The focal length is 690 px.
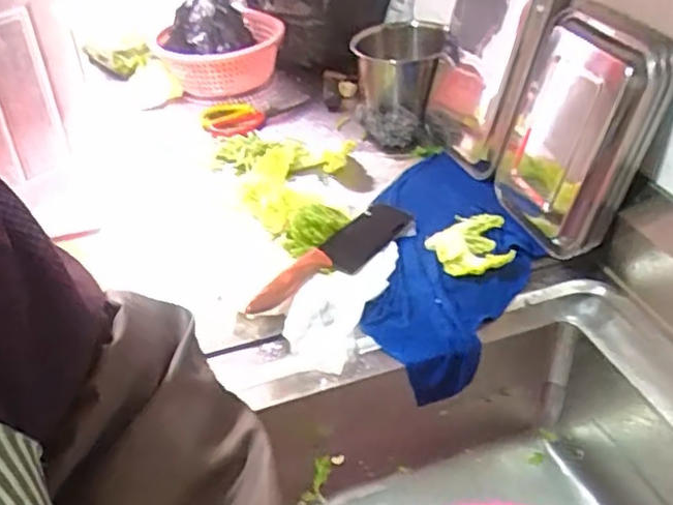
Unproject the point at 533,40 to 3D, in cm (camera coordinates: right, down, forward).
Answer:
(27.7, -29.7, 97.1)

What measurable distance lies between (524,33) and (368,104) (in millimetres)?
331

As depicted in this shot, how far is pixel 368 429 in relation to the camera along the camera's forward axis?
0.83 m

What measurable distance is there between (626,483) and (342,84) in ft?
2.93

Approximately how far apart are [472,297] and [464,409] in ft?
0.43

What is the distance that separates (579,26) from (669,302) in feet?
1.10

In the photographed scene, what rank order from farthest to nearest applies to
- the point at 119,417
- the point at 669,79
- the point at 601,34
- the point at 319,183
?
the point at 319,183 → the point at 601,34 → the point at 669,79 → the point at 119,417

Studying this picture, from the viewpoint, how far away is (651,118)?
73.5 centimetres

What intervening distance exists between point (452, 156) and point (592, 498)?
1.738 feet

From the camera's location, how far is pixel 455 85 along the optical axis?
1.45 metres

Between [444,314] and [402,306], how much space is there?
0.158 feet

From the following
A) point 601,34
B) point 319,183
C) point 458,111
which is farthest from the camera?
point 458,111

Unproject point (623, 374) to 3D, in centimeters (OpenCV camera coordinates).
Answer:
(30.7, 13.0, 74.0)

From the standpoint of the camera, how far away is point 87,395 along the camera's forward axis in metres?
0.28

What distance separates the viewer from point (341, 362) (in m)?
0.74

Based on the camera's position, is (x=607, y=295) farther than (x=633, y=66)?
Yes

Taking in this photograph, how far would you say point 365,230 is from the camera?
0.91m

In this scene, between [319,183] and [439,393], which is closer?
[439,393]

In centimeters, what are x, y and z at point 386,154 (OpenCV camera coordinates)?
(8.0, -15.8, 111.8)

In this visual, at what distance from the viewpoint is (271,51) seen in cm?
144.6

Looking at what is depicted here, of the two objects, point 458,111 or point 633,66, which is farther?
point 458,111

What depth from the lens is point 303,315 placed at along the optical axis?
31.02 inches

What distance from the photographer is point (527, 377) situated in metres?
0.85
